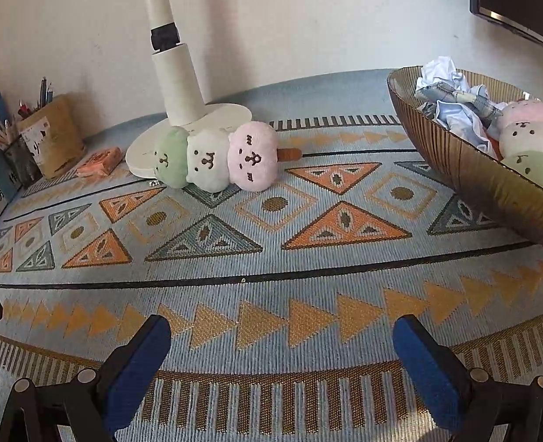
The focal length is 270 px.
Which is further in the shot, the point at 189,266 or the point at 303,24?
the point at 303,24

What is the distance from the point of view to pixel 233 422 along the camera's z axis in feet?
0.327

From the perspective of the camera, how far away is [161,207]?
22.4 cm

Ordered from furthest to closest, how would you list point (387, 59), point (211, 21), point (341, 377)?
point (387, 59) > point (211, 21) > point (341, 377)

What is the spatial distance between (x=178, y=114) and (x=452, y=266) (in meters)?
0.323

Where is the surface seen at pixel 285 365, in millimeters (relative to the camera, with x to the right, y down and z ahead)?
(7, 70, 118)

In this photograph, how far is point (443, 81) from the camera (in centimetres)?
18.5

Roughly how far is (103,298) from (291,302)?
0.133 meters

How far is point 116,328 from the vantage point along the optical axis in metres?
0.143

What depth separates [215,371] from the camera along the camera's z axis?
0.120 meters

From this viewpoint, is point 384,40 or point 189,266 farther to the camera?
point 384,40

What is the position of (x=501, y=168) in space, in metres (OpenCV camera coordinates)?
(0.116, -0.029, 0.099)

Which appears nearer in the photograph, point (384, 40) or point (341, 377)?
point (341, 377)

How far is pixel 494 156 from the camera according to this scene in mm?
126

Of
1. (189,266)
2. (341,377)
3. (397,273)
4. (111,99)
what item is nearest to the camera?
(341,377)

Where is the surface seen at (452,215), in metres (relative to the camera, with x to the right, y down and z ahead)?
(0.136, -0.007, 0.171)

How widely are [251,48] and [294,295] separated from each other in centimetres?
32.8

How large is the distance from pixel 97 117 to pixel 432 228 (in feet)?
1.628

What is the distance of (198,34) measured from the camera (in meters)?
0.297

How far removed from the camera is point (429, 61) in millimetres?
302

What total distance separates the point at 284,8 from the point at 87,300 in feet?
1.267

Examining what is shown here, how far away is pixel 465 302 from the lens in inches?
4.81

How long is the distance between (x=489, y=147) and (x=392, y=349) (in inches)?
5.35
